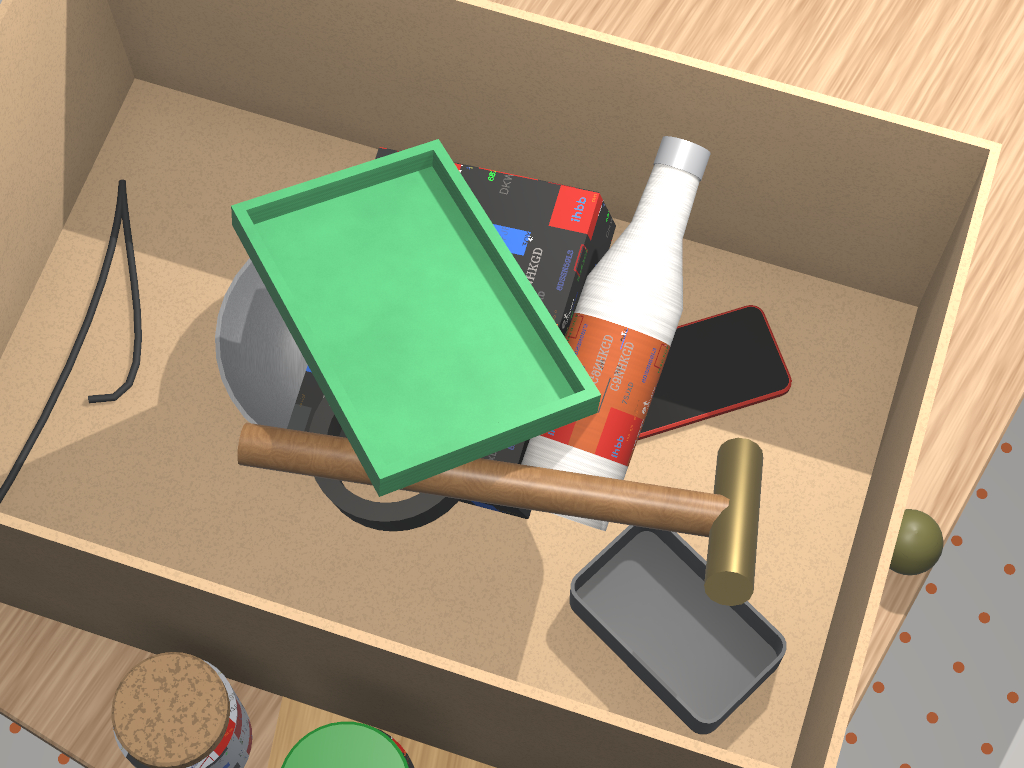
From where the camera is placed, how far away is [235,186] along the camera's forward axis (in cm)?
133.5

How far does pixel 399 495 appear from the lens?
1244mm

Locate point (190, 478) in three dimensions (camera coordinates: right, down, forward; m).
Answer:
(-0.215, 0.063, 1.249)

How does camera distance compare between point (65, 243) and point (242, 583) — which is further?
point (65, 243)

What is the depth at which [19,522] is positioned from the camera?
1.01 metres

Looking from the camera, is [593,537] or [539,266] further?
[593,537]

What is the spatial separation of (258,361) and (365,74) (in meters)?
0.21

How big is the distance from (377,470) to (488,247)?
0.583 ft

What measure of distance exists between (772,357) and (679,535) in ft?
0.51

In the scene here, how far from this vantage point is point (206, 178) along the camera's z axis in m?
1.34

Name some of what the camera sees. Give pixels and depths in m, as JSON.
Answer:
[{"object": "tray", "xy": [675, 626], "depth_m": 1.205}, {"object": "hammer", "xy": [566, 495], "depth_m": 1.054}]

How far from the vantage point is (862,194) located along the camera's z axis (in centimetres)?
118.6

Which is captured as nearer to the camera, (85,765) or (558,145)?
(85,765)

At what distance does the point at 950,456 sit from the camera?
1256mm

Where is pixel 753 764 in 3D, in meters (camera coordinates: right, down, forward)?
(0.124, 0.195, 0.957)

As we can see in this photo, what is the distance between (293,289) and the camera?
110.0 centimetres

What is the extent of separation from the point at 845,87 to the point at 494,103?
0.29m

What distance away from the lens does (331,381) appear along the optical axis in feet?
3.43
